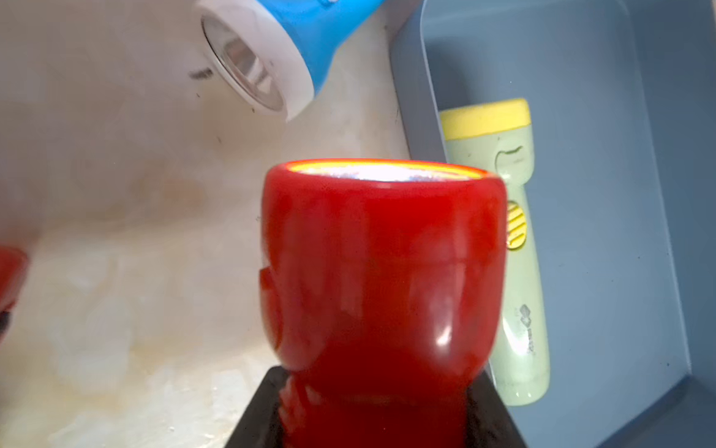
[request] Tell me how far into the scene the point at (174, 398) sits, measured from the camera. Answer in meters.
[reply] 0.168 m
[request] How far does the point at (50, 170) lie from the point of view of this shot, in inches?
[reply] 5.7 in
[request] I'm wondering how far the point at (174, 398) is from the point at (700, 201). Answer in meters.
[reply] 0.298 m
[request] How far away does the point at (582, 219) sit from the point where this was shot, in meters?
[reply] 0.238 m
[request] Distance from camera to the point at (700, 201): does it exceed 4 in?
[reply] yes
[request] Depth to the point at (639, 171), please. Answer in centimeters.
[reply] 25.4 cm
